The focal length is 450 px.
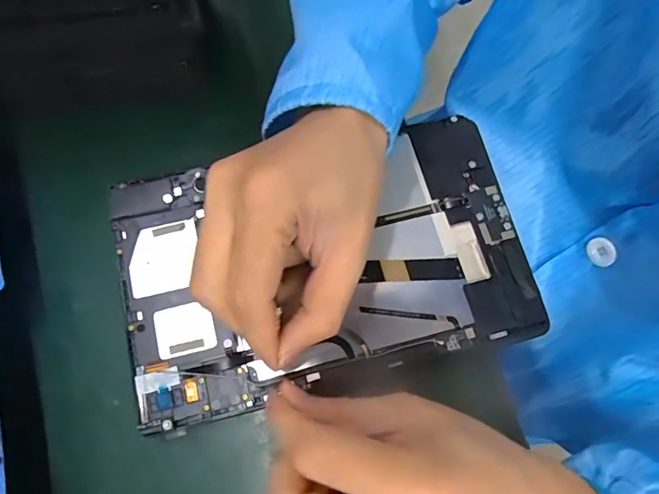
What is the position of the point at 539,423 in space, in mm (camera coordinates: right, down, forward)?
(168, 141, 362)

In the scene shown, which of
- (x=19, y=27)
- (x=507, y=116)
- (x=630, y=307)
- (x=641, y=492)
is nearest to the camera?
(x=641, y=492)

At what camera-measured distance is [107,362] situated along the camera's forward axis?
0.278m

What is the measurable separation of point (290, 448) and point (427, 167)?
19.8 centimetres

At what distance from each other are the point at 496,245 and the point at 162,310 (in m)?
0.209

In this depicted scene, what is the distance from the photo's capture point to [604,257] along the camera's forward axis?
31.4cm

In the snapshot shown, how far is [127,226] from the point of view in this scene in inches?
10.90

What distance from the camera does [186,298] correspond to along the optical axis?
269 millimetres

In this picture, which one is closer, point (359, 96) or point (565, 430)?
point (359, 96)

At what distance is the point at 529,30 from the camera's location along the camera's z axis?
0.944ft

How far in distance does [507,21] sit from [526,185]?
121 millimetres

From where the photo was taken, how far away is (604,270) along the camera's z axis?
12.40 inches

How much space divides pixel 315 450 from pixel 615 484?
6.40 inches

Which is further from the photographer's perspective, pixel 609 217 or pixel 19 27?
pixel 609 217

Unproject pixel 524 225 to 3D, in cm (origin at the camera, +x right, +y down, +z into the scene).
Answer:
(15.4, -1.7, 35.9)

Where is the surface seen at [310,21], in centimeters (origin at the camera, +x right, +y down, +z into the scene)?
(-1.1, -13.4, 26.9)

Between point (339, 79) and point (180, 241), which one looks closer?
point (339, 79)

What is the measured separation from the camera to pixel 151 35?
28.5cm

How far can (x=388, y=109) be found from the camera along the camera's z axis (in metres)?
0.239

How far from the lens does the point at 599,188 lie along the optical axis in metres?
0.305

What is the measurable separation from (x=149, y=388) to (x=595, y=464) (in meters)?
0.245

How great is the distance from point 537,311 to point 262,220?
18.8cm

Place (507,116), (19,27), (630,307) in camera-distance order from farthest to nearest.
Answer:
(507,116)
(630,307)
(19,27)
